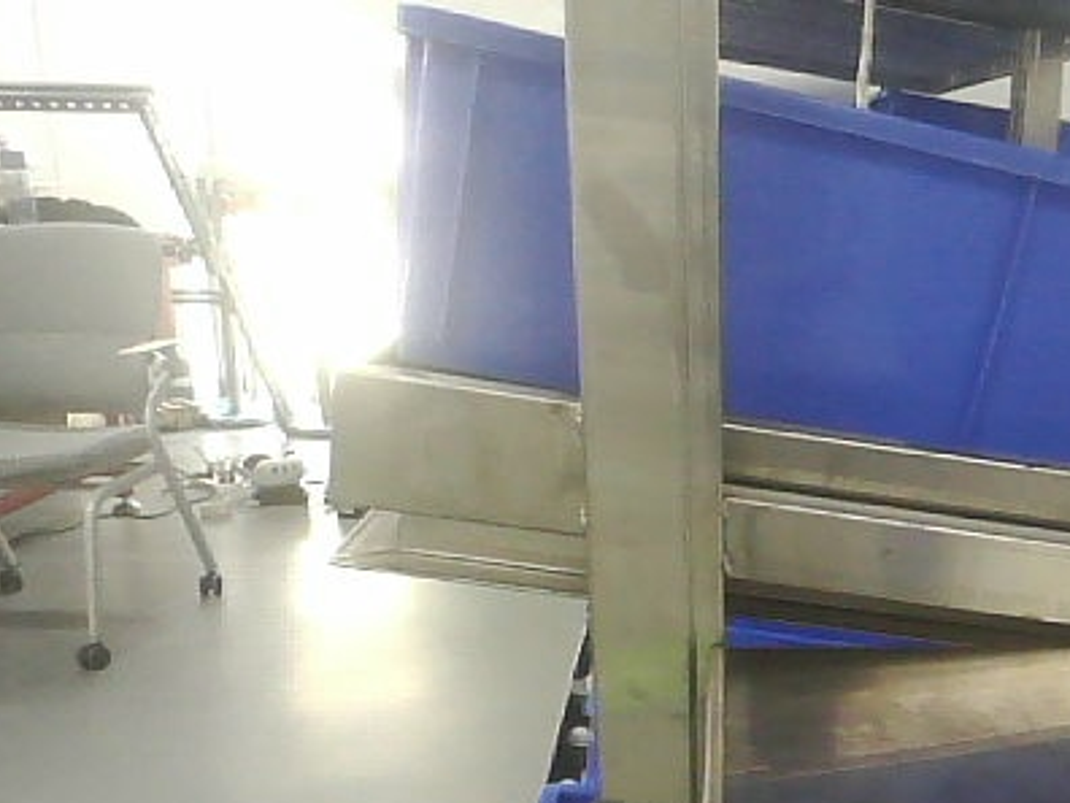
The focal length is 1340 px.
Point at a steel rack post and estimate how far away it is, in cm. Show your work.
Location: (644, 409)
Edges: (581, 406), (719, 404)
Span in the image = sqrt((719 - 581)**2 + (406 - 404)**2) = 138 px
Real span ~ 6.2 cm
Distance from the camera = focal length * real span / span in the image = 1340 * 6.2 / 138 = 60.2 cm
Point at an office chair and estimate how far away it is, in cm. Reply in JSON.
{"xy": [39, 352], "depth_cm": 307.1}
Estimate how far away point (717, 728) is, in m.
0.529
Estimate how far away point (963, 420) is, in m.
0.733
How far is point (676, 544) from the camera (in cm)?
61.5
